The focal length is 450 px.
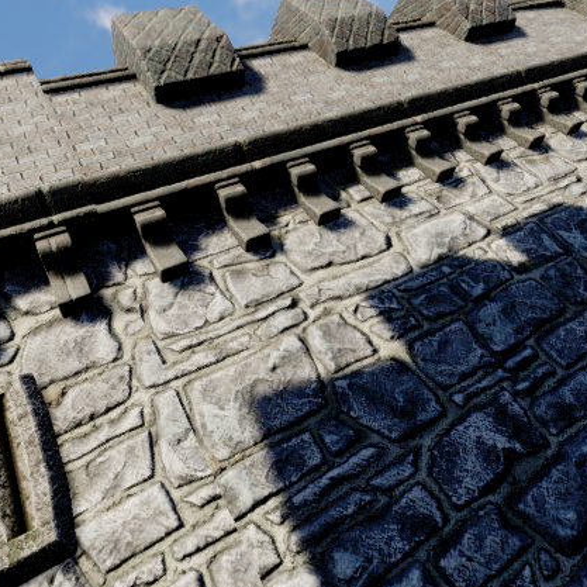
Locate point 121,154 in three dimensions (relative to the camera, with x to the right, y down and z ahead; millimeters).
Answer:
(-2058, -1679, 5202)

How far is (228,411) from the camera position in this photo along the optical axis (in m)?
4.01

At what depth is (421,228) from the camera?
5709mm

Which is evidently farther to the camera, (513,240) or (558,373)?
(513,240)

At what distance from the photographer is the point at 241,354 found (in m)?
4.36

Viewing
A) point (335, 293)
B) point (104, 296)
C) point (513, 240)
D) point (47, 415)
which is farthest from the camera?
point (513, 240)

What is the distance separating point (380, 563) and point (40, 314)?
3.66 meters

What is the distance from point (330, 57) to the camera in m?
7.07

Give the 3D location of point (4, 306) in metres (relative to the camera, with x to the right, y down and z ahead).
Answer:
(-2.83, 0.11, 4.33)

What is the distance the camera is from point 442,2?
27.2 ft

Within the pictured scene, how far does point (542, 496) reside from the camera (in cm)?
391

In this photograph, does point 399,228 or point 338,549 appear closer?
point 338,549

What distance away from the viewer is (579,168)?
22.7ft

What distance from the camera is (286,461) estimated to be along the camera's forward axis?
12.5 ft

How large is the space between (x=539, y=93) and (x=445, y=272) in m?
4.57

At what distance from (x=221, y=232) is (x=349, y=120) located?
2535mm

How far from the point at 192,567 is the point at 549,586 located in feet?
8.50

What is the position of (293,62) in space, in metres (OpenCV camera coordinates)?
(-0.01, -3.78, 7.06)

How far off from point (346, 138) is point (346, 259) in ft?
6.14

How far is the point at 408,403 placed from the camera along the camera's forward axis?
4.26 metres

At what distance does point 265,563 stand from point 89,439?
1.66 metres

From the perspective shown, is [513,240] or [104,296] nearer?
[104,296]

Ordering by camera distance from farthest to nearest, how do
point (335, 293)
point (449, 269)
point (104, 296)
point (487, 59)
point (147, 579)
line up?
1. point (487, 59)
2. point (449, 269)
3. point (335, 293)
4. point (104, 296)
5. point (147, 579)
